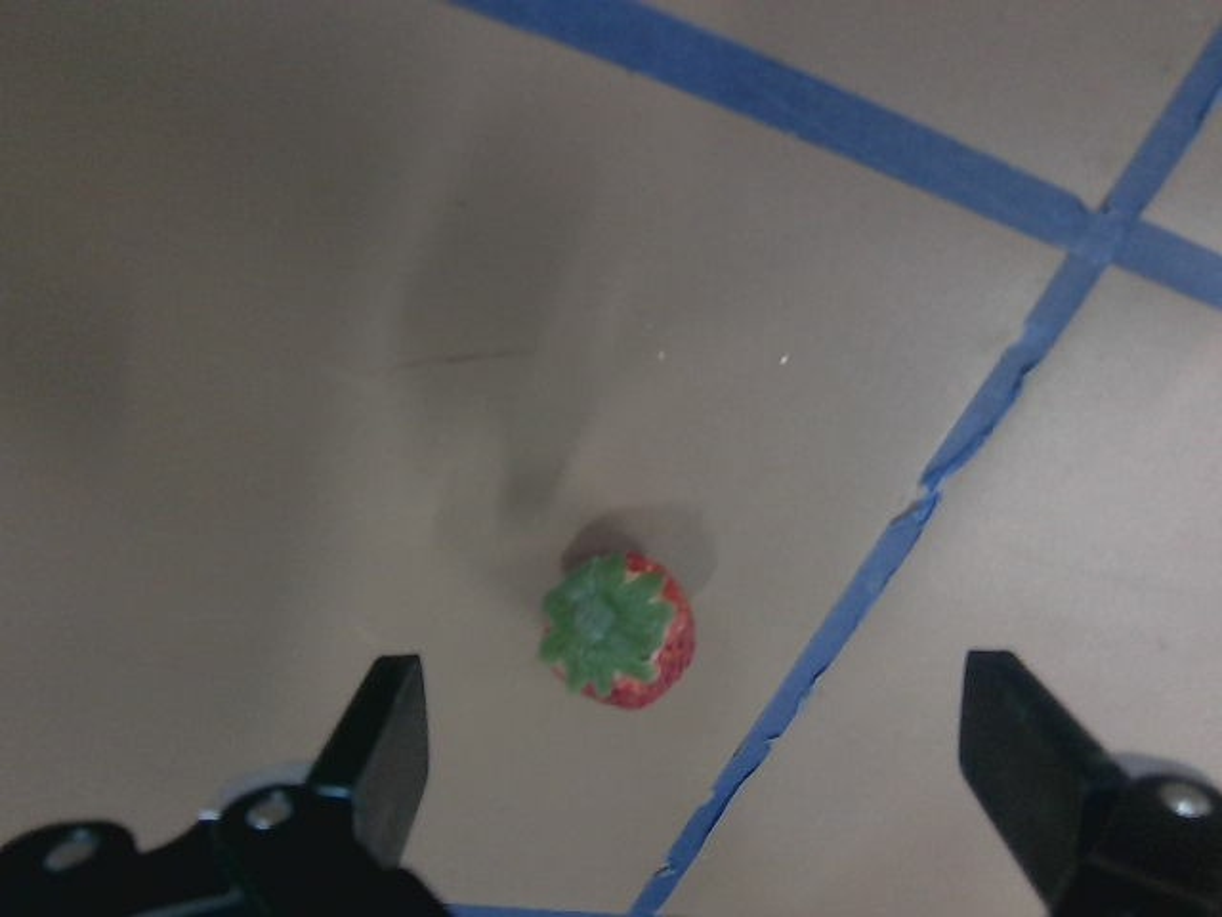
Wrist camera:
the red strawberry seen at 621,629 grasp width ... 3 cm
